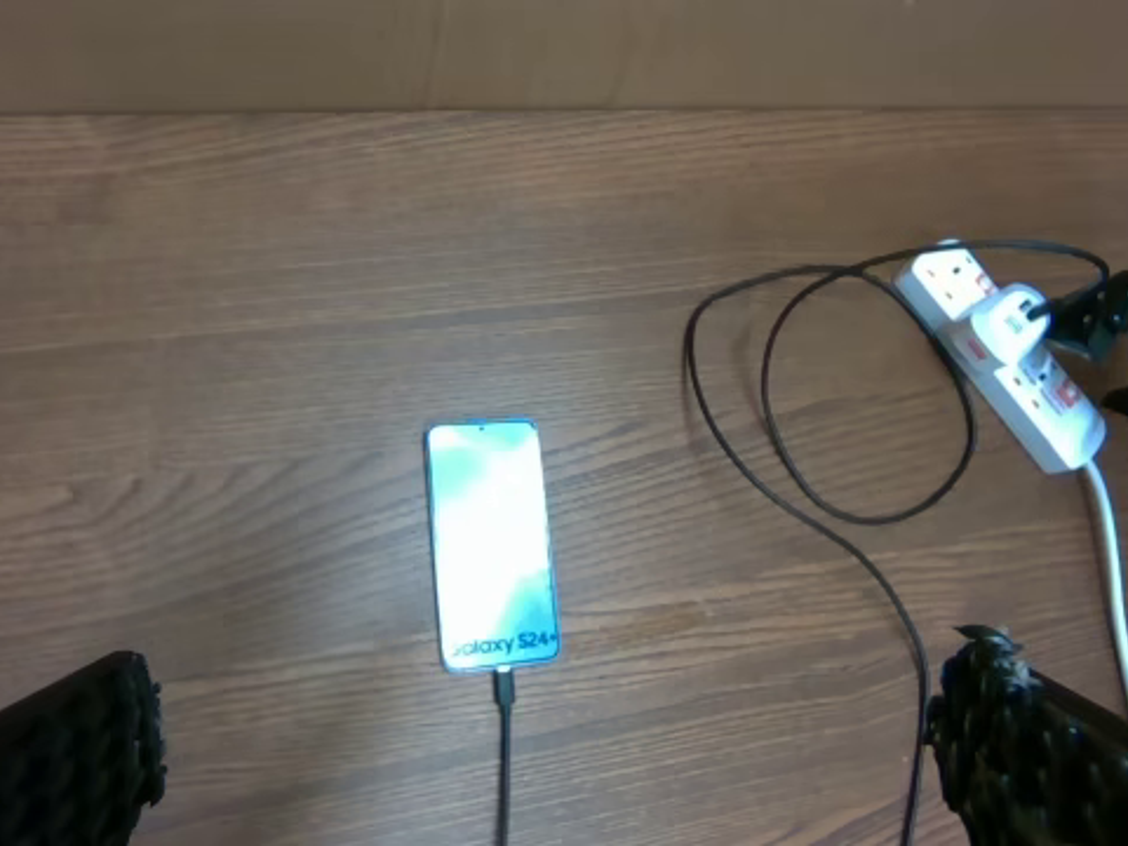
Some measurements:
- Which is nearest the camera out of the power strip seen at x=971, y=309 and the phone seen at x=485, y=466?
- The phone, it seems.
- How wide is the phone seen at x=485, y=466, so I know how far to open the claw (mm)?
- Around 75 millimetres, I'd say.
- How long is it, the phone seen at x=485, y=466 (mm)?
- Best guess, 159 millimetres.
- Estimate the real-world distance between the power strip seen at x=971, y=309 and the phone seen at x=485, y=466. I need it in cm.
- Roughly 39.9 centimetres.
